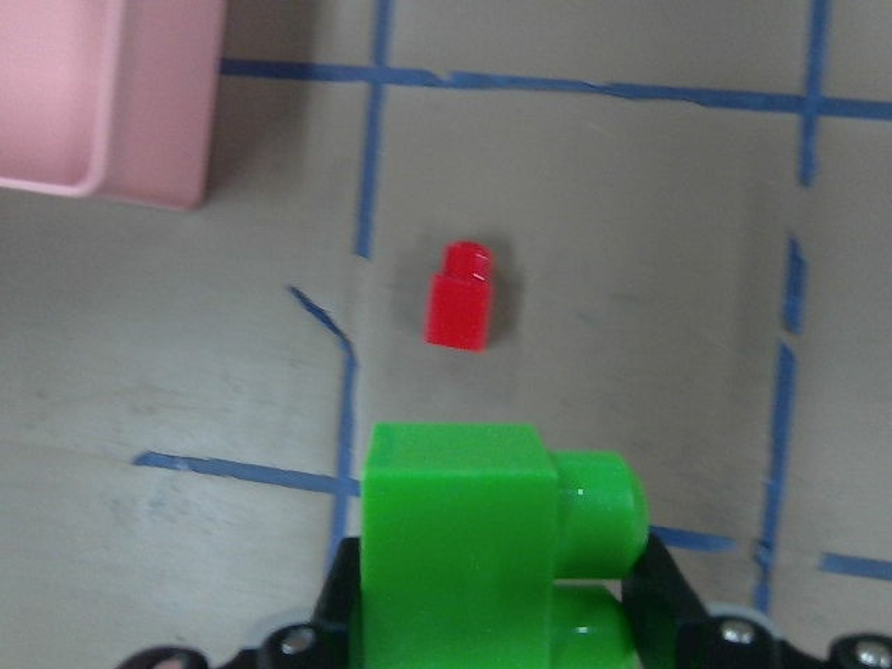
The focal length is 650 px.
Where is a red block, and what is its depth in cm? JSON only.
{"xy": [460, 303], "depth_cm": 33.8}
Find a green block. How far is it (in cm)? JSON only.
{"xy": [478, 516], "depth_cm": 12.7}
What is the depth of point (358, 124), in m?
0.374
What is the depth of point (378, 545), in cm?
12.7
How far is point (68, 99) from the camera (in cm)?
39.8
